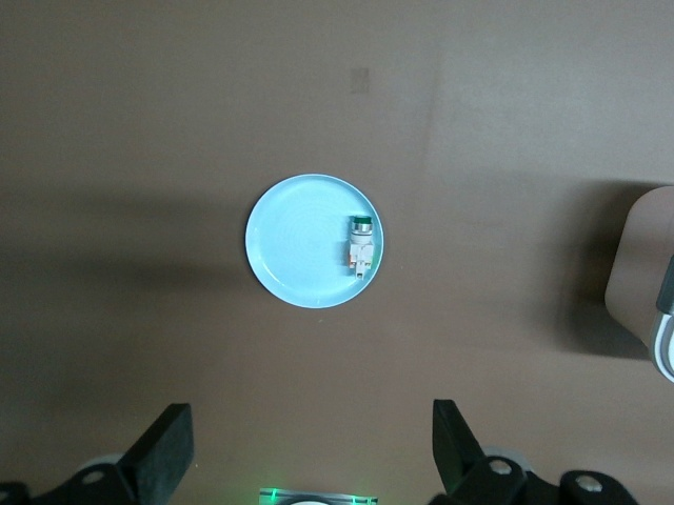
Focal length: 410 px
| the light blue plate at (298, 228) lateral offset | Left by 4.8 centimeters |
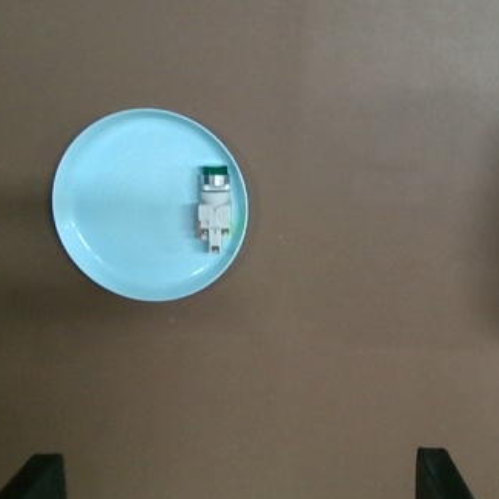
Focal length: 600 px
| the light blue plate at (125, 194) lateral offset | Left by 14.1 centimeters |
